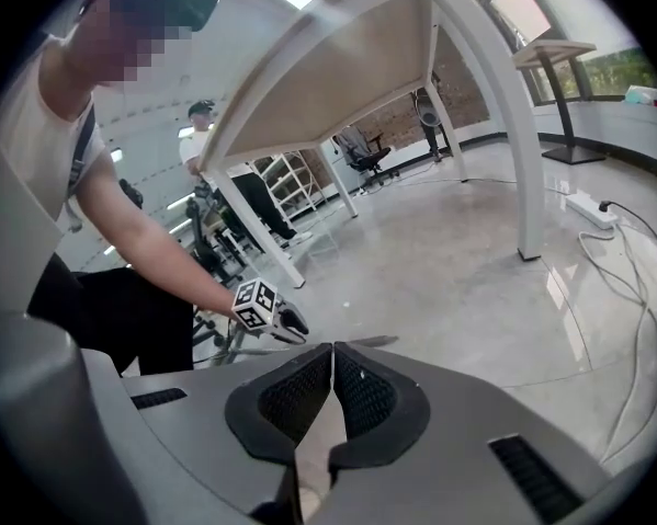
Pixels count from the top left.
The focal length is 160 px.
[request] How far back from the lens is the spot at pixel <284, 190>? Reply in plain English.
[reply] Looking through the camera, the spot at pixel <284, 190> is about 3.74 m away.
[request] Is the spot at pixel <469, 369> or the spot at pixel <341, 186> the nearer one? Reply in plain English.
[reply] Comparing how far the spot at pixel <469, 369> and the spot at pixel <341, 186> are from the camera, the nearer is the spot at pixel <469, 369>.
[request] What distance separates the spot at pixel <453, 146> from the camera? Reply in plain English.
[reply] The picture puts the spot at pixel <453, 146> at a depth of 0.74 m.
